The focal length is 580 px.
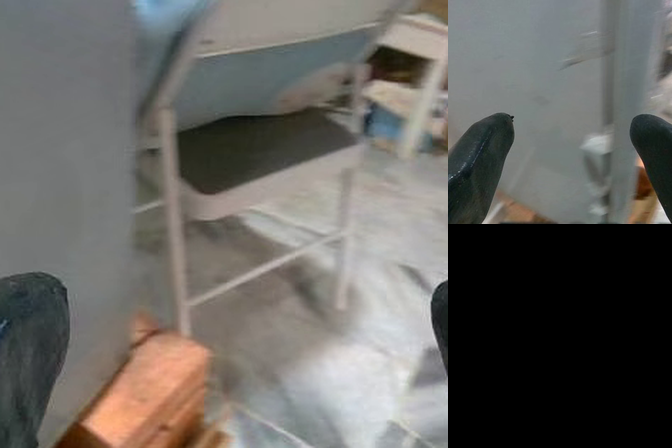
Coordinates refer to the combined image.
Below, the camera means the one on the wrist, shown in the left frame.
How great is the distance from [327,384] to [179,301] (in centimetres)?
35.9

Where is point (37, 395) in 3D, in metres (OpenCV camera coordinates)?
(-0.028, 0.026, 0.085)

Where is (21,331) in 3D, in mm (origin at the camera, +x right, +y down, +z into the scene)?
(-28, 15, 78)

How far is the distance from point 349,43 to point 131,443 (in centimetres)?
68.0

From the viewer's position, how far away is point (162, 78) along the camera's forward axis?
72.3cm

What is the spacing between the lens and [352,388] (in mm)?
1073

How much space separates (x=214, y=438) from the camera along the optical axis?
918mm

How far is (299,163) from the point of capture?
92.0 cm

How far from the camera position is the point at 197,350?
33.70 inches

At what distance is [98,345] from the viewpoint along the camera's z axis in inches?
28.59

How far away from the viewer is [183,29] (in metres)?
0.669

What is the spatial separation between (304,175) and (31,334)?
0.880 meters

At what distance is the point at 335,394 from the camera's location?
1.056m

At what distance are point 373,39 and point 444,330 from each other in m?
0.943

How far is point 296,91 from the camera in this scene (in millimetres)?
975

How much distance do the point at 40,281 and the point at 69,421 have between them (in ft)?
2.215

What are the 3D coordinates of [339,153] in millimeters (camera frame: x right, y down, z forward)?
(189, -116, 975)
